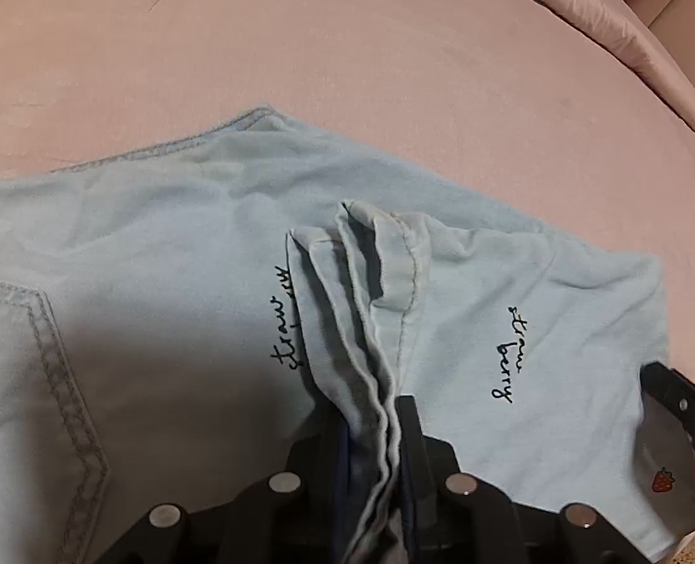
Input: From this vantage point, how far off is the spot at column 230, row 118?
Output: Somewhere near 15.4 cm.
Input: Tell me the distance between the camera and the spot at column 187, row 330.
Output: Close to 10.3 cm.
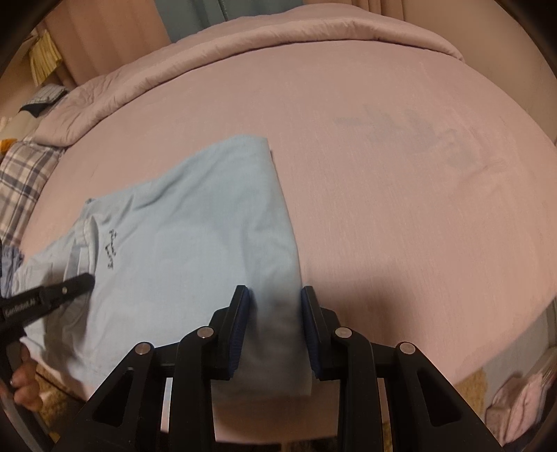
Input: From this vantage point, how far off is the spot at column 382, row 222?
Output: Somewhere near 12.7 cm.
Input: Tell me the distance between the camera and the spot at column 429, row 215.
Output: Close to 12.2 cm.
